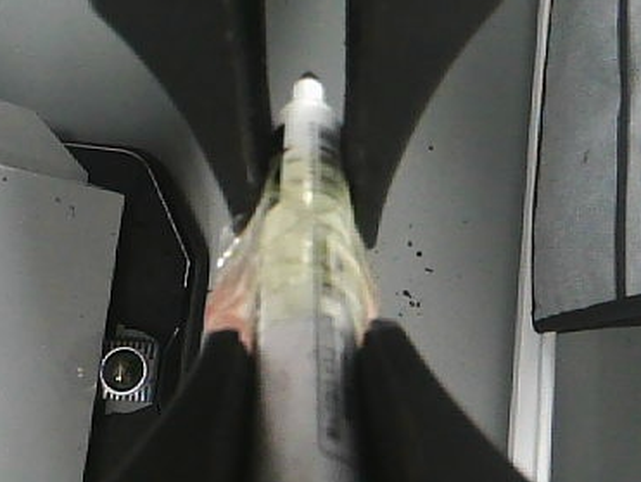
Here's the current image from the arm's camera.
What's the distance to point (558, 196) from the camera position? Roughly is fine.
61 centimeters

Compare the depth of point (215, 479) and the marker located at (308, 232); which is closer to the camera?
Point (215, 479)

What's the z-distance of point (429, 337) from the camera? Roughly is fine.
109 centimeters

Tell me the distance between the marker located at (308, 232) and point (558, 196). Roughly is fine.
52 centimeters

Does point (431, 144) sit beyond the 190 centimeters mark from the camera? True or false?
False

